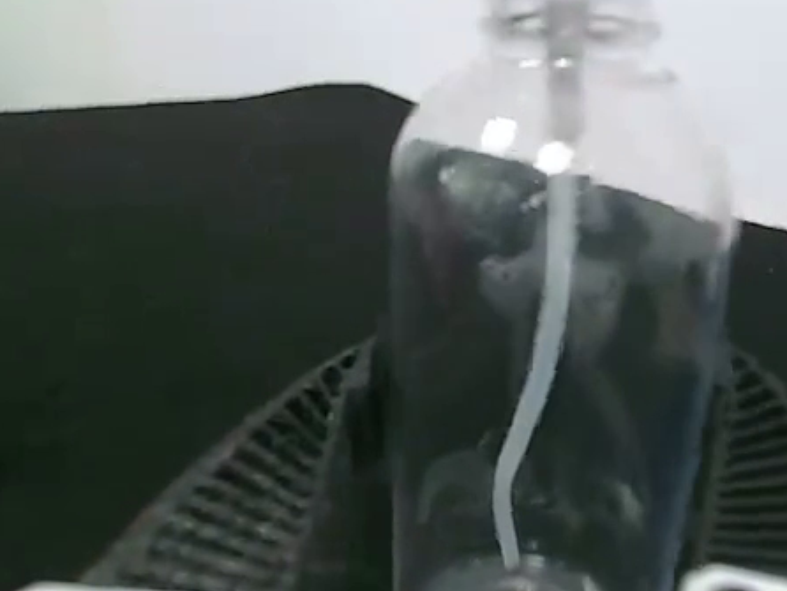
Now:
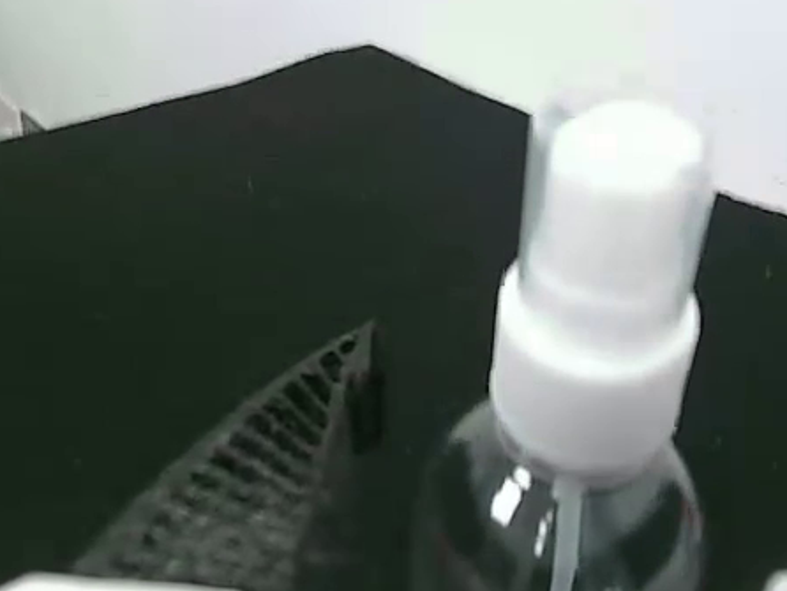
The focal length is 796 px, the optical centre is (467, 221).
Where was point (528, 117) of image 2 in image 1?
hidden
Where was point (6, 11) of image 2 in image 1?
out of view
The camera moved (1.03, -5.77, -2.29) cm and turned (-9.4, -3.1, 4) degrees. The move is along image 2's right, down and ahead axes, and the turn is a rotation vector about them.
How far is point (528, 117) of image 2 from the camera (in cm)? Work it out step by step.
Same point in image 1: hidden, so can't triangulate
Depth ≈ 41.8 cm
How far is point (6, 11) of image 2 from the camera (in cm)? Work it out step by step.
Same point in image 1: out of view, so can't triangulate
Depth ≈ 89.3 cm
